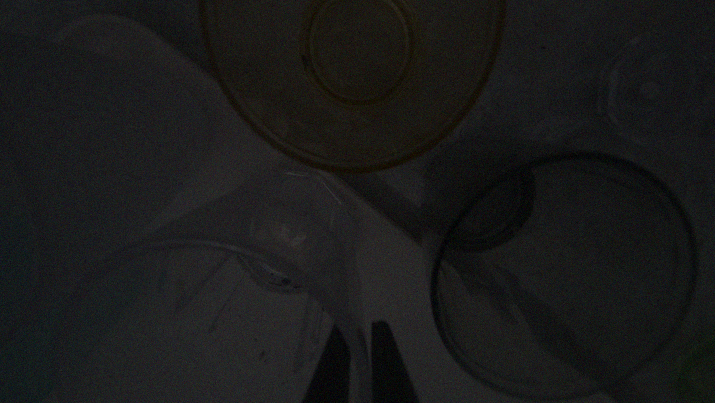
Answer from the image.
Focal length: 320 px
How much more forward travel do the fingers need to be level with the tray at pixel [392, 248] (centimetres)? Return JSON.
{"result_cm": 7.1}
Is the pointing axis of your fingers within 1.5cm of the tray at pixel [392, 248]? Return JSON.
{"result": false}
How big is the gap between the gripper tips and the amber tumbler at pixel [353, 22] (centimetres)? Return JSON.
{"result_cm": 12.2}
